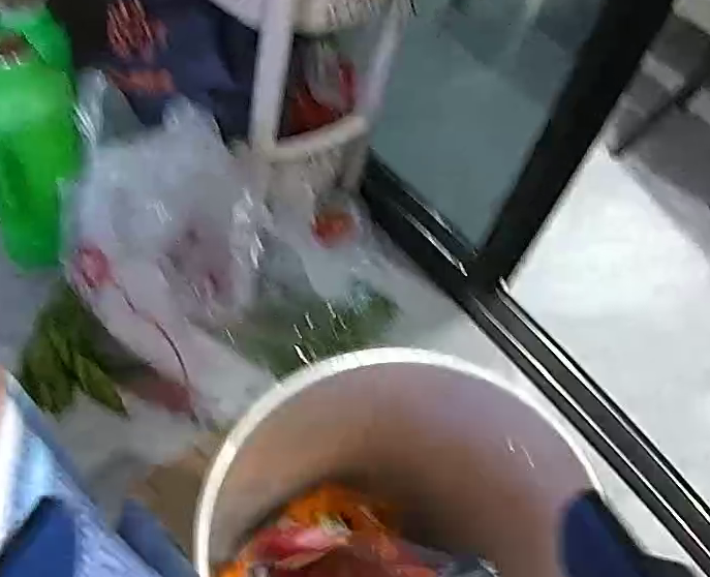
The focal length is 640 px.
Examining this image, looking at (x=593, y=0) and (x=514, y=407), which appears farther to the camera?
(x=593, y=0)

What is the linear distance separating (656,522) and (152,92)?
35.83 inches

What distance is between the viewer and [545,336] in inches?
37.82

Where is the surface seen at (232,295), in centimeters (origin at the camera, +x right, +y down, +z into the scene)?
(-13.6, 0.7, 69.9)

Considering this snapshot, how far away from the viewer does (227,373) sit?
0.751 meters

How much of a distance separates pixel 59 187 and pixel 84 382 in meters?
0.246

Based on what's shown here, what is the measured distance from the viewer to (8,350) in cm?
75.8

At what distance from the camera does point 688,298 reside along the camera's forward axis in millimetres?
1123

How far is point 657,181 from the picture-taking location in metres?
1.329

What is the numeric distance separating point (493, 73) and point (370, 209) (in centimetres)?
33.2

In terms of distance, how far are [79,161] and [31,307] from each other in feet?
0.755

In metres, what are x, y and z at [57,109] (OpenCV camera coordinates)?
(-0.336, -0.210, 0.654)

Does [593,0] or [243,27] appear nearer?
[593,0]

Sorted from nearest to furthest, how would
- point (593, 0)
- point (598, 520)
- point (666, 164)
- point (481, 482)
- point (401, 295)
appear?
1. point (598, 520)
2. point (481, 482)
3. point (593, 0)
4. point (401, 295)
5. point (666, 164)

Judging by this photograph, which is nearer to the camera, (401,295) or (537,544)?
(537,544)

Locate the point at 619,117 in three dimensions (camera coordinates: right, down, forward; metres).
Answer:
(0.658, -0.429, 1.455)

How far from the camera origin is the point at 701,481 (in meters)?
0.888

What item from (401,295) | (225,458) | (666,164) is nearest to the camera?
(225,458)

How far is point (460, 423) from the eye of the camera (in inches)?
13.30

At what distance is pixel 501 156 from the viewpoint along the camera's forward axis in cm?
80.8

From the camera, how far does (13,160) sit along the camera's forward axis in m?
0.650

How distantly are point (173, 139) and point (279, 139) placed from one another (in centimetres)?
22.3

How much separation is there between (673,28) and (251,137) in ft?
6.352
